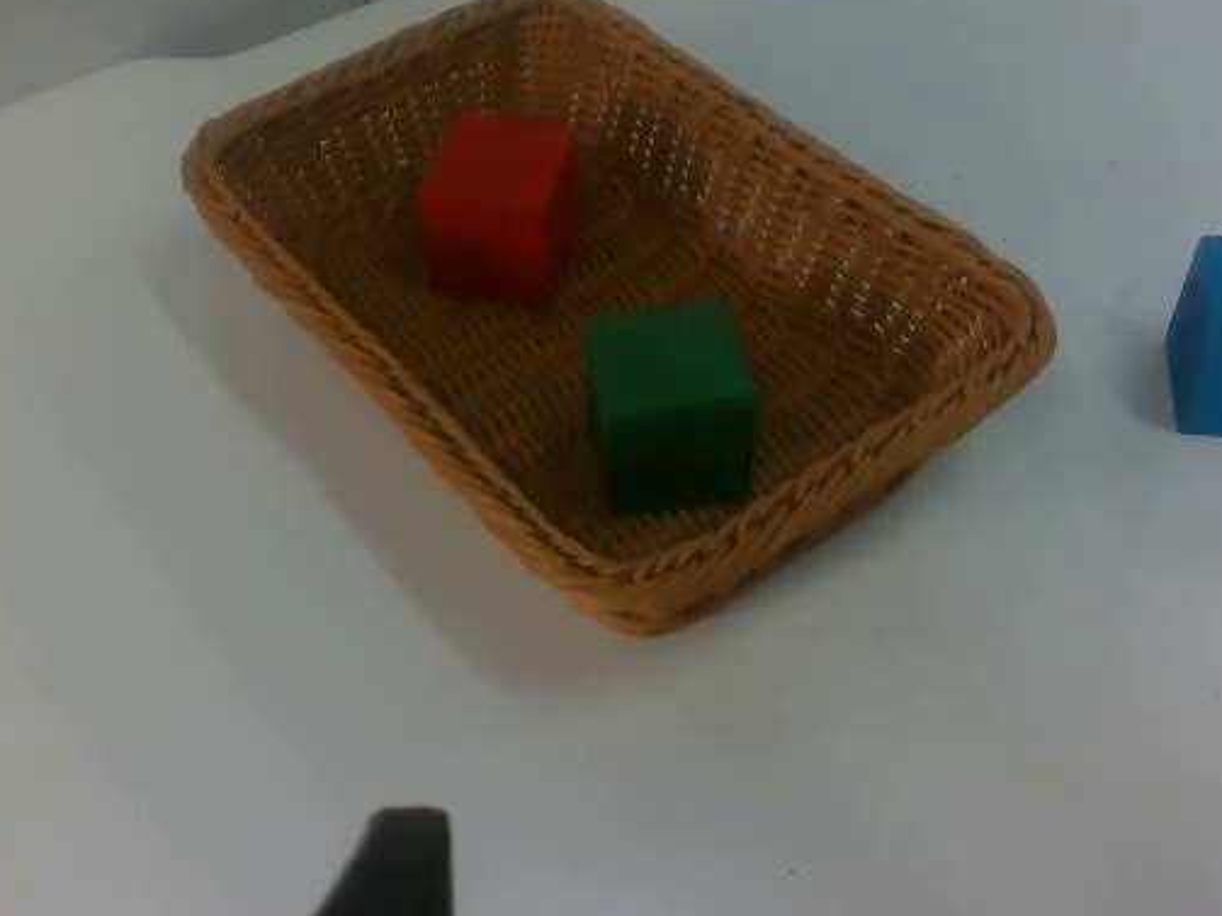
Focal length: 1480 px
Q: What's the grasp width for the green cube at (671, 385)? Measure in centimeters.
A: 5.2
Q: Depth to the red cube at (499, 190), please. Measure in centimeters.
A: 54.5
Q: How far back from the lens is the brown wicker basket at (887, 331)? Measure in centimeters.
A: 52.9
